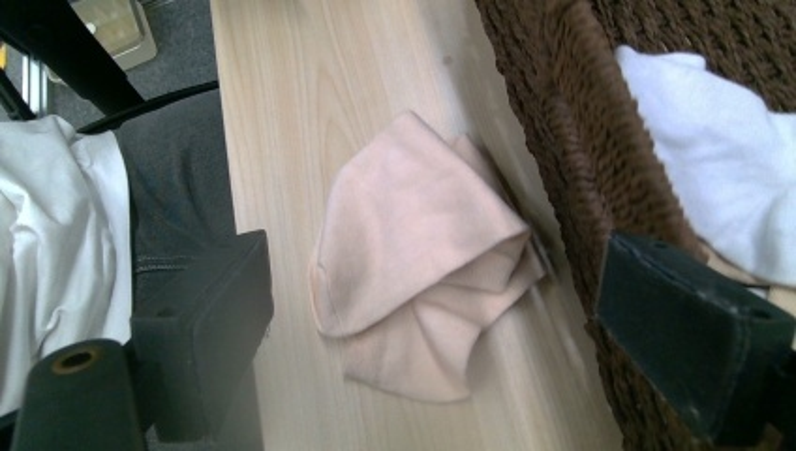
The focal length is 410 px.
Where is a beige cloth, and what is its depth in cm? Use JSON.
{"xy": [423, 265], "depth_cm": 18.9}
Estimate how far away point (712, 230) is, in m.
0.18
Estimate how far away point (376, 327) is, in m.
0.21
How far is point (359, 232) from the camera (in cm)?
20.7
